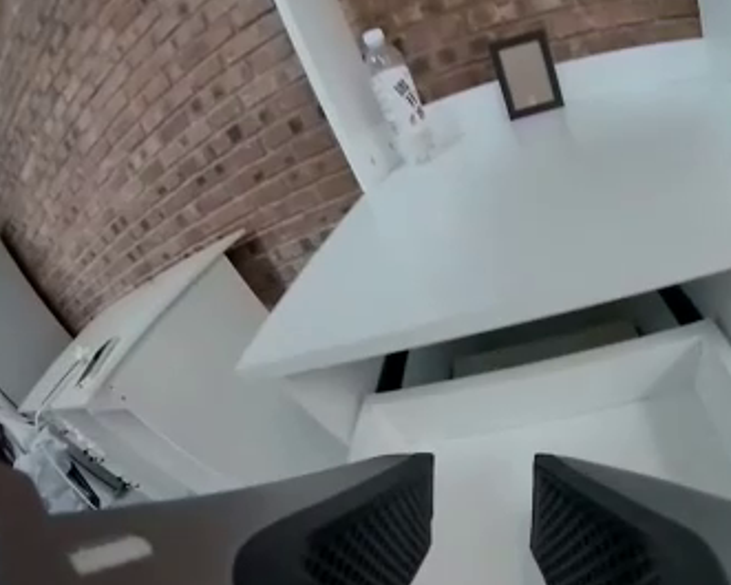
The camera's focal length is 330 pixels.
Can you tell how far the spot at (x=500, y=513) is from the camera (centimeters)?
About 25.6 cm
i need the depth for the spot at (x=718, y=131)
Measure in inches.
About 7.7 in
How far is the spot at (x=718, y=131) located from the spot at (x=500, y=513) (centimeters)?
About 45.5 cm
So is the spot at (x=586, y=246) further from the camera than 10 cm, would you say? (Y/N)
Y
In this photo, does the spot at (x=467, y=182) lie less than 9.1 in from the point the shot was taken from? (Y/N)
N
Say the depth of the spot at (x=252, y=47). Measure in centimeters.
About 71.5 cm
